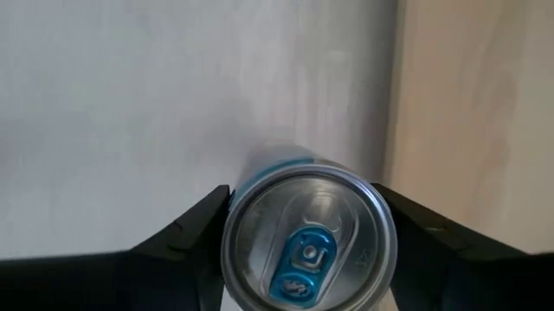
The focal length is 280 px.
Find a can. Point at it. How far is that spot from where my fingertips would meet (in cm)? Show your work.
Where the fingertips would meet: pixel (302, 204), depth ≈ 10.9 cm
Can: pixel (308, 244), depth ≈ 8.0 cm
Forward = object depth − fingertip depth = 8.0 − 10.9 = -2.9 cm
Right of the fingertips ≈ -0.1 cm
Down from the fingertips ≈ 0.7 cm
Total distance = √(forward² + right² + down²) = √((-2.9)² + (-0.1)² + 0.7²) = 3.0 cm
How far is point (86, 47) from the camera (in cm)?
21.7
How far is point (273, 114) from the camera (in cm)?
24.6
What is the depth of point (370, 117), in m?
0.26
